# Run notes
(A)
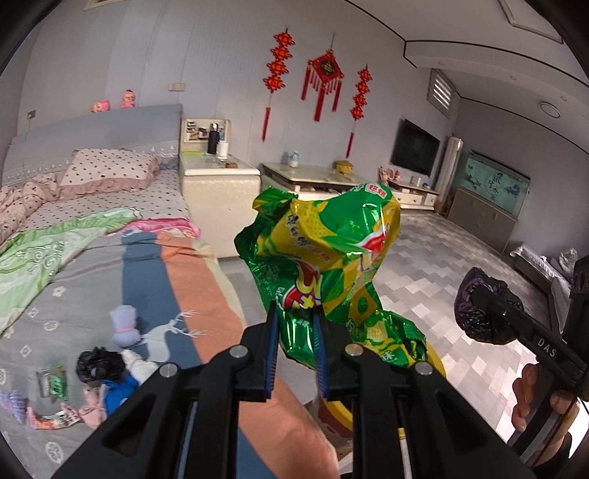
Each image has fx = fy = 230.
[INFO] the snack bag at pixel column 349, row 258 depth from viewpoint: 0.09 metres
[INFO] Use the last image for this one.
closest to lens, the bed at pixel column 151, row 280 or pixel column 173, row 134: The bed at pixel column 151, row 280
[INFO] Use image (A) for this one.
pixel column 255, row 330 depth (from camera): 0.09 metres
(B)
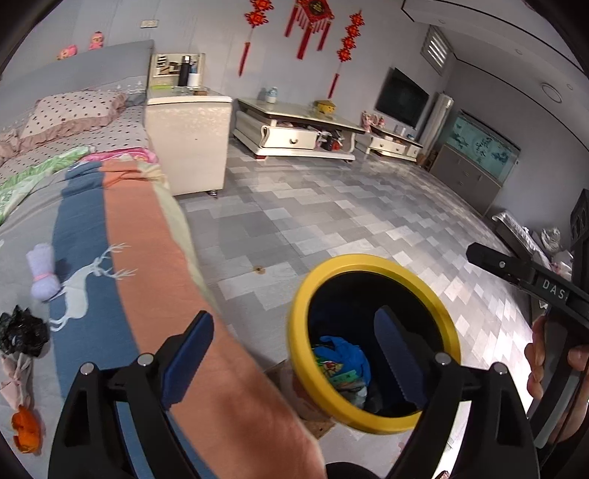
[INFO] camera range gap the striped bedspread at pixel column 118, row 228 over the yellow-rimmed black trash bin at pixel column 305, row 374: 0.10 metres
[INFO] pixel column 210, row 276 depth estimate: 0.89 metres
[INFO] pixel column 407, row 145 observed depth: 3.69 metres
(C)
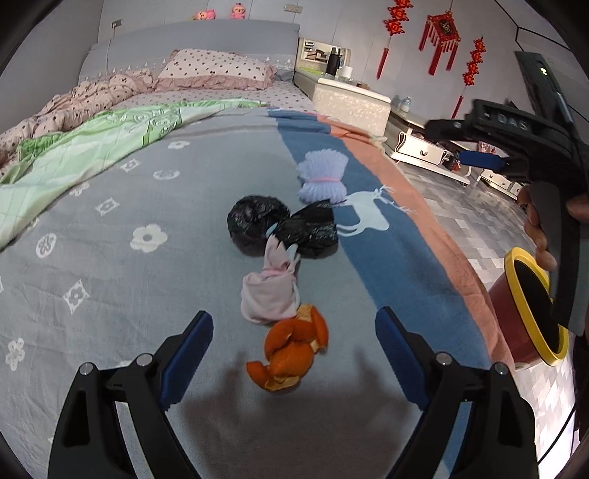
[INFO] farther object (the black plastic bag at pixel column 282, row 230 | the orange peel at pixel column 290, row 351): The black plastic bag
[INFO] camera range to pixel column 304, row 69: 1.42 metres
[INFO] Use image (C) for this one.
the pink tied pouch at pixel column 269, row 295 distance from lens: 0.17 metres
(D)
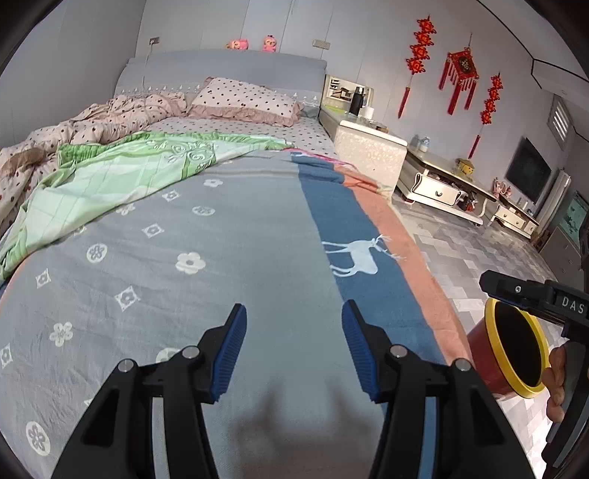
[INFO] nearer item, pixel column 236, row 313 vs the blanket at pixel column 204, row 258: Pixel column 236, row 313
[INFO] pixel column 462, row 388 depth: 0.05 metres
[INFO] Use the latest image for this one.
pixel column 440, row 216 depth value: 1.99 metres
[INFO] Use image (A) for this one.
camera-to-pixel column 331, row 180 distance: 2.22 metres
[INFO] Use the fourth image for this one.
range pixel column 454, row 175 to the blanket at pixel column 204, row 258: 2.30 metres
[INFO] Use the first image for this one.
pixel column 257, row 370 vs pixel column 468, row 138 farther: Pixel column 468, row 138
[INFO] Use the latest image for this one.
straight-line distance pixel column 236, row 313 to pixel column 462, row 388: 0.10 metres
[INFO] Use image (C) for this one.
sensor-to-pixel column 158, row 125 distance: 0.45 metres
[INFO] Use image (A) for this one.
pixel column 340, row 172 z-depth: 2.79 metres
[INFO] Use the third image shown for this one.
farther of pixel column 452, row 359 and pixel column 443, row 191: Pixel column 443, row 191
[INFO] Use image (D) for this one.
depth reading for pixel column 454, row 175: 1.75 metres
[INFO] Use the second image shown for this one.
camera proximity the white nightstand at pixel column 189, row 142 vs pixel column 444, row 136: The white nightstand at pixel column 189, row 142
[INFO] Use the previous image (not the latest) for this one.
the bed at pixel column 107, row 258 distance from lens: 0.19 metres
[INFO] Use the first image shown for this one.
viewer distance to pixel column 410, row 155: 3.59 metres
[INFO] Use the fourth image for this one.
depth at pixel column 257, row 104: 1.35 metres
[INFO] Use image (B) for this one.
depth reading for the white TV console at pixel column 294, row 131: 1.89 metres
